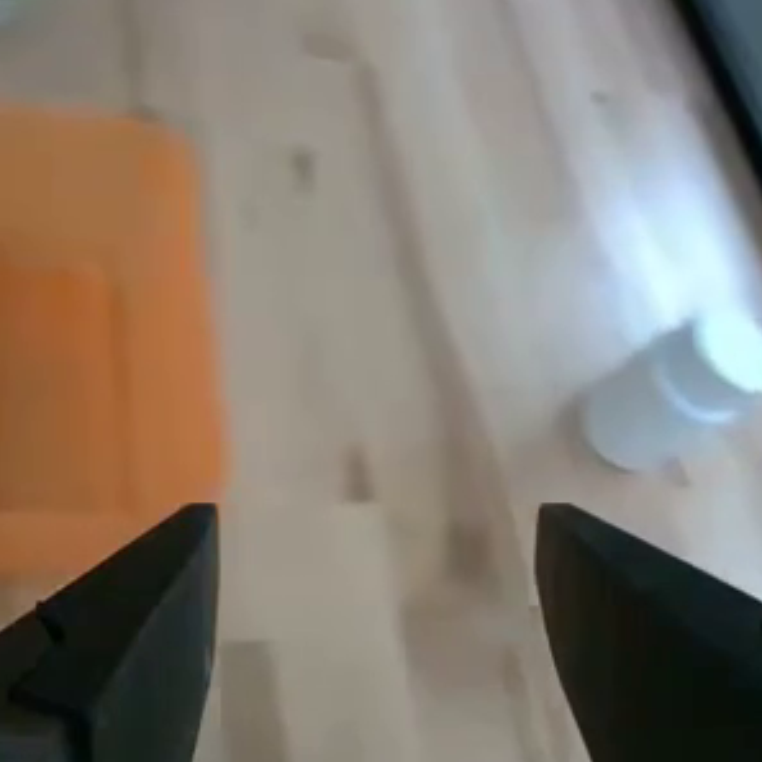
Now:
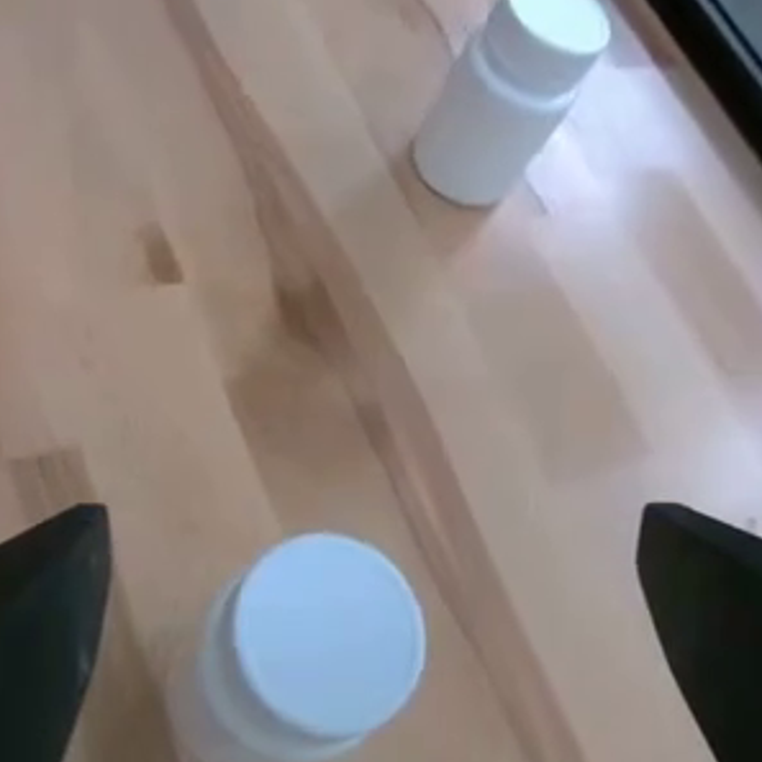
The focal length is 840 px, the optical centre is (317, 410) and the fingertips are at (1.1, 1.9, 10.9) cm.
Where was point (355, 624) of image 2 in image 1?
out of view
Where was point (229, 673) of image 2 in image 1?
out of view
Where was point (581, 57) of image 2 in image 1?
[751, 393]
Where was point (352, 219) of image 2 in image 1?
[521, 465]
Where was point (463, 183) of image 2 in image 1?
[622, 452]
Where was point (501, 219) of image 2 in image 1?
[647, 484]
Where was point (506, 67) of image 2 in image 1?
[687, 388]
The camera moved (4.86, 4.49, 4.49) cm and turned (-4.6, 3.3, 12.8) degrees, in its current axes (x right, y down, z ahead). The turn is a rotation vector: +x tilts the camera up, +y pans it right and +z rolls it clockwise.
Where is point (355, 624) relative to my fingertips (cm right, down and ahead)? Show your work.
In image 1: out of view, so can't triangulate
Estimated depth ≈ 14.9 cm
Right of the camera = (x - centre x) × depth / focal length = (355 - 317) × 14.9 / 840 = 0.7 cm
Down from the camera = (y - centre y) × depth / focal length = (624 - 410) × 14.9 / 840 = 3.8 cm
From the fingertips = (right, down, depth) - fingertips = (0.7, 3.8, 14.9) - (1.1, 1.9, 10.9) = (-0.4, 1.9, 4.0) cm
Between the fingers? no
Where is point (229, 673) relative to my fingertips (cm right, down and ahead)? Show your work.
In image 1: out of view, so can't triangulate
Estimated depth ≈ 14.7 cm
Right of the camera = (x - centre x) × depth / focal length = (229 - 317) × 14.7 / 840 = -1.5 cm
Down from the camera = (y - centre y) × depth / focal length = (673 - 410) × 14.7 / 840 = 4.6 cm
From the fingertips = (right, down, depth) - fingertips = (-1.5, 4.6, 14.7) - (1.1, 1.9, 10.9) = (-2.6, 2.7, 3.8) cm
Between the fingers? no
